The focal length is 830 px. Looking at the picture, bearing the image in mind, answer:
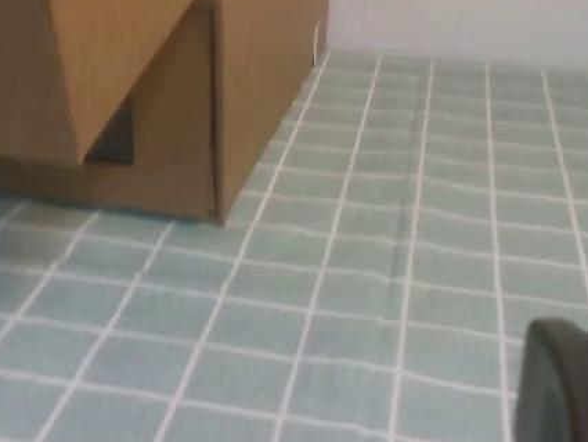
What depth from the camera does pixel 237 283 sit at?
17.54 inches

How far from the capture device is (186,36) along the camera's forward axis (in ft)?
1.427

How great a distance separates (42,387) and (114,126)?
0.163m

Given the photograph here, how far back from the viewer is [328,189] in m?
0.540

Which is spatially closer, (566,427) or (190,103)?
(566,427)

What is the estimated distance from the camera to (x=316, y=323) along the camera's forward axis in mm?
418

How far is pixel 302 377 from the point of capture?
1.258 feet

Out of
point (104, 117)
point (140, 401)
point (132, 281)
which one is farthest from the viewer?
point (132, 281)

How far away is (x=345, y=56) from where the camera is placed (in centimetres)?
76.0

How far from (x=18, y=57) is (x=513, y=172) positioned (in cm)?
38.3

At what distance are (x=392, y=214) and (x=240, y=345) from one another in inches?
6.15

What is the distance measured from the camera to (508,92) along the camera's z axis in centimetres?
69.4

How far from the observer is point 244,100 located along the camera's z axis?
50.2cm

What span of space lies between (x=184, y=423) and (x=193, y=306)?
0.267 feet

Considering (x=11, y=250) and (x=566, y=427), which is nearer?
(x=566, y=427)

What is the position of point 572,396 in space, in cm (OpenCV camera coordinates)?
(3.0, 1.9, 9.2)

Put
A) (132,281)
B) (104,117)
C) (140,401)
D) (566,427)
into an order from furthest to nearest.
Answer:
(132,281) > (140,401) > (104,117) > (566,427)

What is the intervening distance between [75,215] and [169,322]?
123 mm

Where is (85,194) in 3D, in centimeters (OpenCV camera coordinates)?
(-12.7, -1.6, 50.4)

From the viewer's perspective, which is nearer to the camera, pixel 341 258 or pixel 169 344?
pixel 169 344

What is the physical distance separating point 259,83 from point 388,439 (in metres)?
0.264

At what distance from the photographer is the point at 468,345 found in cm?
40.9

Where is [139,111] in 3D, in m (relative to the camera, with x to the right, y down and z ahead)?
(-0.086, -0.061, 0.463)
